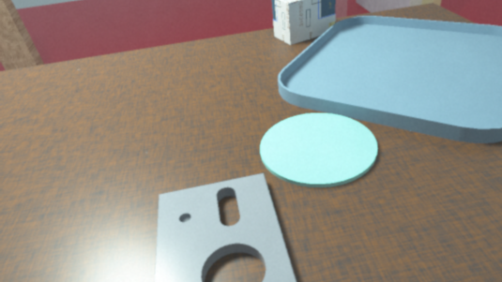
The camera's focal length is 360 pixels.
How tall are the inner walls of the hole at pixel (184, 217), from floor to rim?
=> Roughly 0.004 m
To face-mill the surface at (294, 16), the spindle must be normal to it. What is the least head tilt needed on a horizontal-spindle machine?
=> Roughly 0°
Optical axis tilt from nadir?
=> Roughly 54°
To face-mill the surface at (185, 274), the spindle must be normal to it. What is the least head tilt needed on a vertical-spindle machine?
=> Roughly 0°
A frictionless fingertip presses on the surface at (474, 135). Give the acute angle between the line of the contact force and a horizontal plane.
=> Roughly 0°
